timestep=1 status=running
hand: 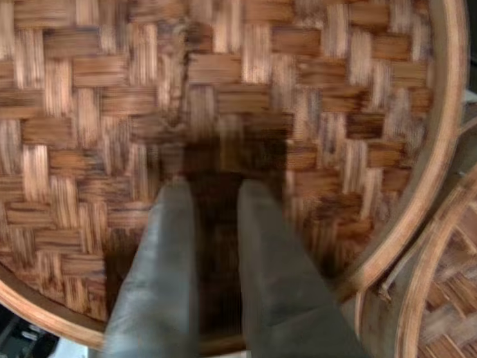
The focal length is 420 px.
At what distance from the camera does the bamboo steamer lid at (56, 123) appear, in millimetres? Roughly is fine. 184
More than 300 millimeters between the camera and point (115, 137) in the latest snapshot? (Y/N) N
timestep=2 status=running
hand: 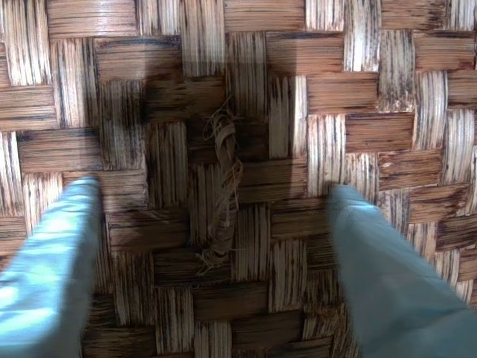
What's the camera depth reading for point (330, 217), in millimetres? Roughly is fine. 144
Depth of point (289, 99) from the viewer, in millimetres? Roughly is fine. 137
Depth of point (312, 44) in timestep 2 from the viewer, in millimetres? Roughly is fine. 135
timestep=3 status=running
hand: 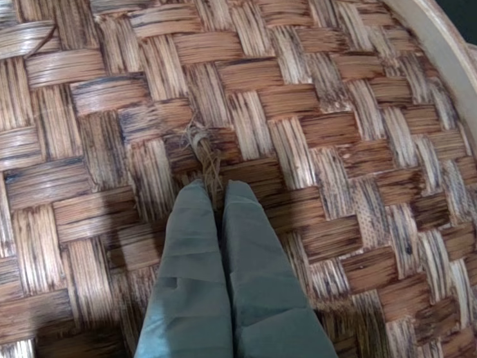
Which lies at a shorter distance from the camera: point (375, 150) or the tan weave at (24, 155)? tan weave at (24, 155)
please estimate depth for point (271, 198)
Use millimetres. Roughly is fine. 162
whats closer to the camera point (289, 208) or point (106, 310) point (106, 310)
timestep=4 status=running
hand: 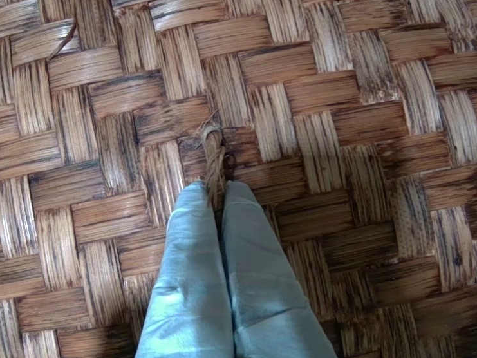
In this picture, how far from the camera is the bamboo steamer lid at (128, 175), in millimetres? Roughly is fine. 138
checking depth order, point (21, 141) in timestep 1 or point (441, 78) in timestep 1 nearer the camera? point (21, 141) in timestep 1
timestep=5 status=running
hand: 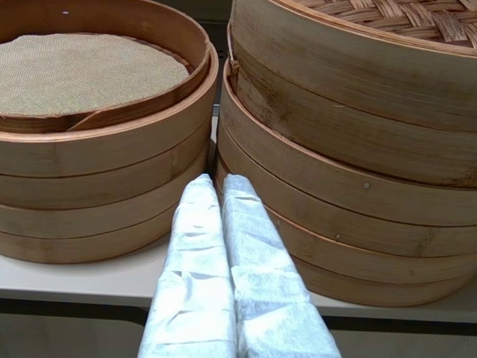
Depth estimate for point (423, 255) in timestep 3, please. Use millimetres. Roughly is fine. 178
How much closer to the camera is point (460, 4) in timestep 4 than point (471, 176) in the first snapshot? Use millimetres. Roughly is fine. 66
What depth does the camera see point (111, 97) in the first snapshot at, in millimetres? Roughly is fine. 186
